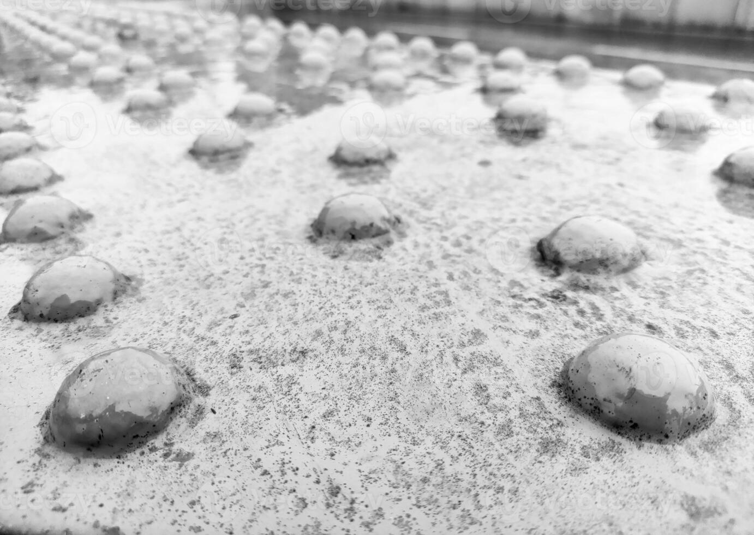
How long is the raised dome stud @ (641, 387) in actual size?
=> ~2.5 centimeters
